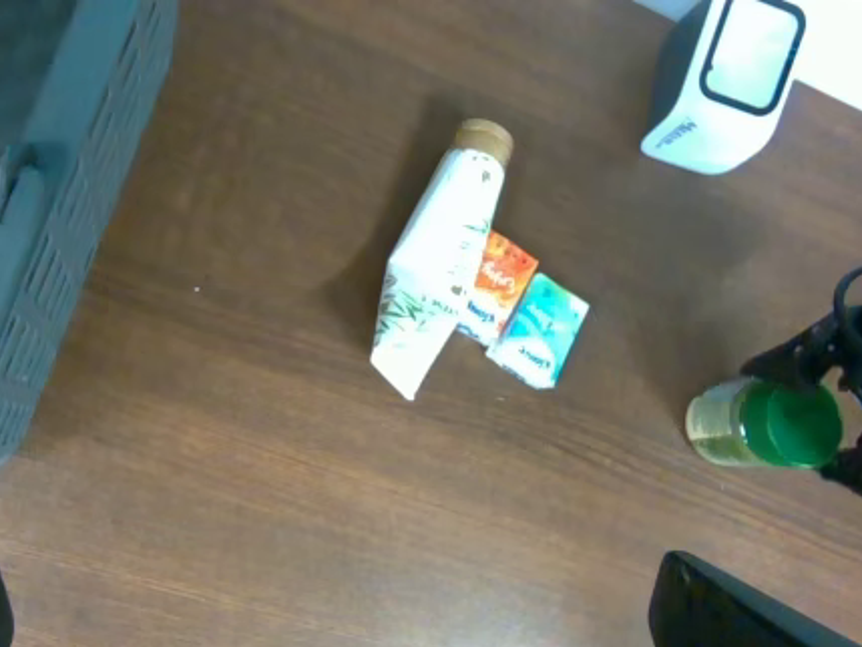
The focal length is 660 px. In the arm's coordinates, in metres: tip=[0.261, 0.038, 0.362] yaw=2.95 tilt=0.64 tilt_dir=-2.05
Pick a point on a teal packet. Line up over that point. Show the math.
Teal packet: at (531, 348)
Spot straight below the gripper: (223, 489)
Error right in the picture: about 0.223 m
Error up in the picture: about 0.105 m
Picture right, in the arm's axes = (cos(yaw), sin(yaw)) = (cos(2.95), sin(2.95)) = (-0.982, 0.190)
Picture up, in the arm's axes = (-sin(yaw), cos(yaw)) = (-0.190, -0.982)
Move = error right * picture right + error up * picture up = 0.223 * (-0.982, 0.190) + 0.105 * (-0.190, -0.982) = (-0.239, -0.061) m
Goal = tip + move = (0.261, 0.038) + (-0.239, -0.061) = (0.022, -0.023) m
Length of the move = sqrt((-0.239)^2 + (-0.061)^2) = 0.247 m
Lined up already (within 0.02 m)? 0.247 >= 0.02, so no
